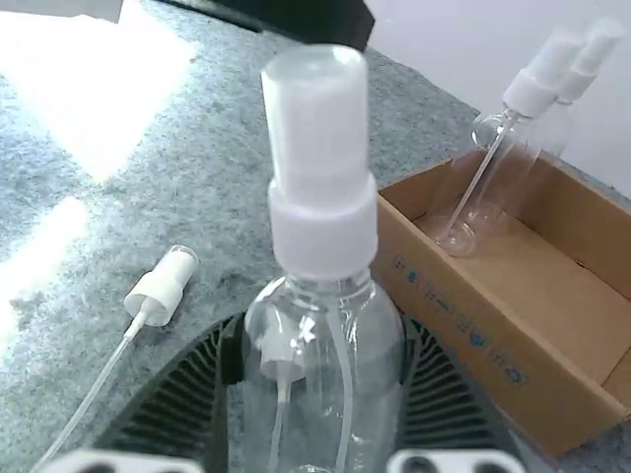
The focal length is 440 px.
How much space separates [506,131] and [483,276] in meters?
0.103

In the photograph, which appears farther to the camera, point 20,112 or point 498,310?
point 20,112

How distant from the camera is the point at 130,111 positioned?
1.144 feet

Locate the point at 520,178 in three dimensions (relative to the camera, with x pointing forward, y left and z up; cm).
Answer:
(30.2, -13.2, 4.0)

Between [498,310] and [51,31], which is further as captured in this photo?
[51,31]

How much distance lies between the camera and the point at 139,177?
30.3 centimetres

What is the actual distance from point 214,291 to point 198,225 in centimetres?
5.3

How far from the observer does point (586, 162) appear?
461 mm

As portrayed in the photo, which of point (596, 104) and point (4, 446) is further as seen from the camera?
point (596, 104)

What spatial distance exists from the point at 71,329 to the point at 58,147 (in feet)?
0.484

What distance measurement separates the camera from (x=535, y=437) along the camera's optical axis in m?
0.224

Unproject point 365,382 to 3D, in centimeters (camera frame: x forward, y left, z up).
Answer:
(11.0, -1.0, -3.6)

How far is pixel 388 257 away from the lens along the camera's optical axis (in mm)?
259

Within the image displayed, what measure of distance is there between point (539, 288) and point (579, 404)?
0.131m

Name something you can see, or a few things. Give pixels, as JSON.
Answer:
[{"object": "clear bottle", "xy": [320, 336]}]

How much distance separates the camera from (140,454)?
0.076 meters

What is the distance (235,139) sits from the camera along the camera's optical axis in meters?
0.352

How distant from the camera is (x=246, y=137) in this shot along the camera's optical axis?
35.7 centimetres
